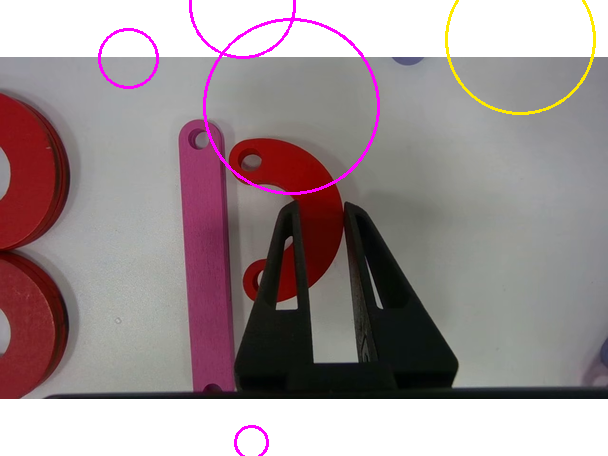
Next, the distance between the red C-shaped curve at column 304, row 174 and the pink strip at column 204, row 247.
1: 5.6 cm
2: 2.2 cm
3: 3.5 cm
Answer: 1: 5.6 cm
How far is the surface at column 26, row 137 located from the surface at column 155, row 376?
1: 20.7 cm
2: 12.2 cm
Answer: 2: 12.2 cm
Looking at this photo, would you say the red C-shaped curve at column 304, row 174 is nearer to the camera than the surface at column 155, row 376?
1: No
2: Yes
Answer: 2: Yes
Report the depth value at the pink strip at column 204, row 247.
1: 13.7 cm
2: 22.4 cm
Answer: 1: 13.7 cm
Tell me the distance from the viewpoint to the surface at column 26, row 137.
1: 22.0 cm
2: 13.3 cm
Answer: 2: 13.3 cm
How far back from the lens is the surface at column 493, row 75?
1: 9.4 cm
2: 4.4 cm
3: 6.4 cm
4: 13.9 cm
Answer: 4: 13.9 cm
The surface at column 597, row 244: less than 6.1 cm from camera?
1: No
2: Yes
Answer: 1: No
